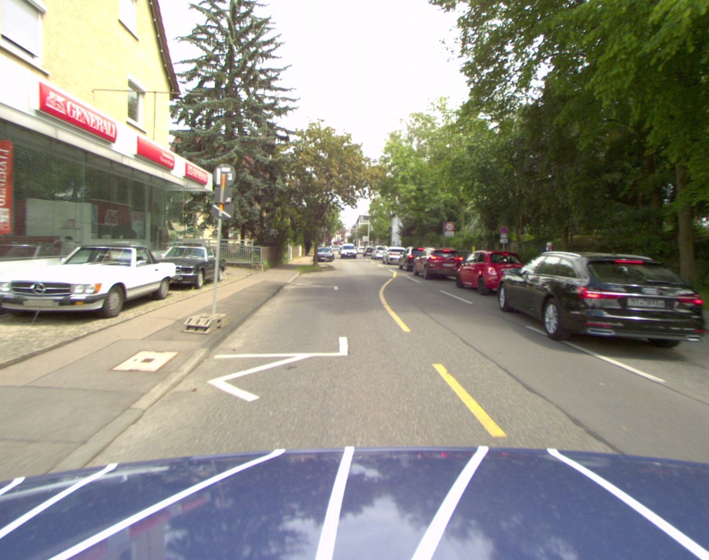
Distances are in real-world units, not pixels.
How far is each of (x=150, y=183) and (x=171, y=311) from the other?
6.99 m

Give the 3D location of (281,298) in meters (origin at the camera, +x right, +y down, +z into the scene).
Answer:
(-2.37, 0.56, 12.73)

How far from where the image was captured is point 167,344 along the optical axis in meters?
6.32

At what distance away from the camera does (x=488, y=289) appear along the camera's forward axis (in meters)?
12.5

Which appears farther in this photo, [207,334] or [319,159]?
[319,159]

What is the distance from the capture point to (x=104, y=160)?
9.64m

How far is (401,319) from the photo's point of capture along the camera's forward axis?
8978 millimetres

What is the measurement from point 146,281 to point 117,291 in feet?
3.31

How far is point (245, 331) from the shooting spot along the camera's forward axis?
7.94 m

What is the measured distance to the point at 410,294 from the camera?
44.1 feet

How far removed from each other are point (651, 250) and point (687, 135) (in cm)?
571

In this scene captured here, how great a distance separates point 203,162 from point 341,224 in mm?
37023

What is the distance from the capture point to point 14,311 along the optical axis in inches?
243

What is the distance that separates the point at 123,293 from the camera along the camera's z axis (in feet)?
24.7

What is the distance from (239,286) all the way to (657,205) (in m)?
15.7

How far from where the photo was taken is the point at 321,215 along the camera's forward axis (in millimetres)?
25358

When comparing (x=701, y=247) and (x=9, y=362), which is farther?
(x=701, y=247)

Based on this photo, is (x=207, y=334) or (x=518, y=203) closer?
(x=207, y=334)

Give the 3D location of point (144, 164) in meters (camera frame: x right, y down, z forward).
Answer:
(-5.44, -2.98, 9.91)

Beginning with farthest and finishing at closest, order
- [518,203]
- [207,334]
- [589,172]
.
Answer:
[518,203]
[589,172]
[207,334]

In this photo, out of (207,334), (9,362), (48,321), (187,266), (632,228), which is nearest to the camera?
(9,362)

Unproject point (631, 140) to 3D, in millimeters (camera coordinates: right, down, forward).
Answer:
(10419, -5320, 14735)

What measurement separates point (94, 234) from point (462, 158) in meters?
20.0
